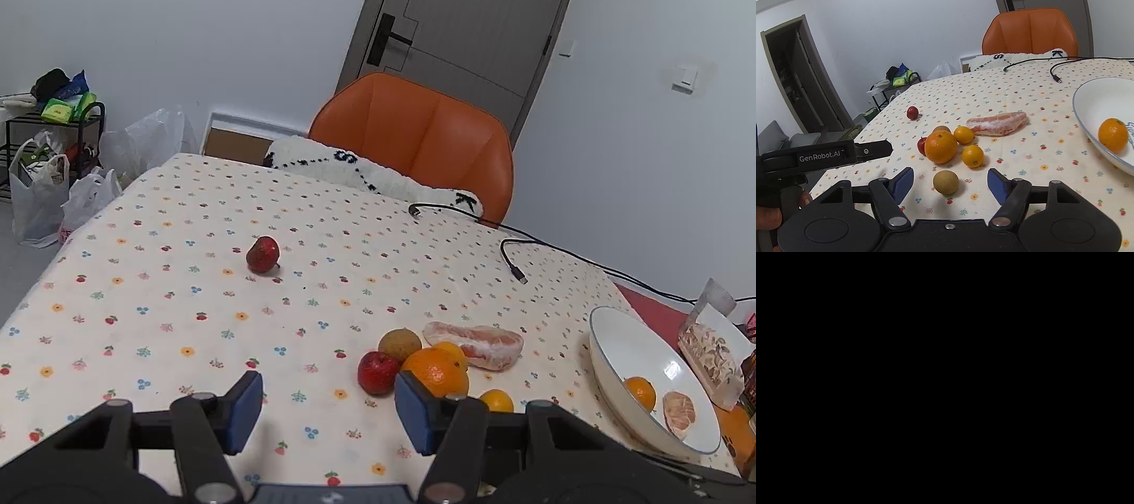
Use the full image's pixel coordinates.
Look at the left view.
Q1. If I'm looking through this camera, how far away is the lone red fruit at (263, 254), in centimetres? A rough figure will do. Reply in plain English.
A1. The lone red fruit at (263, 254) has a depth from the camera of 27 centimetres.

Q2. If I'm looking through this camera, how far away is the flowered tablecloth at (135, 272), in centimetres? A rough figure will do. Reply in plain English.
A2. The flowered tablecloth at (135, 272) has a depth from the camera of 24 centimetres.

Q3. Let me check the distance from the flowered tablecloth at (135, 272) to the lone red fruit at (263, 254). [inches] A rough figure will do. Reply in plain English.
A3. The distance separating the flowered tablecloth at (135, 272) and the lone red fruit at (263, 254) is roughly 4 inches.

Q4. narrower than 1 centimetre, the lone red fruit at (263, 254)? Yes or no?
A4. No.

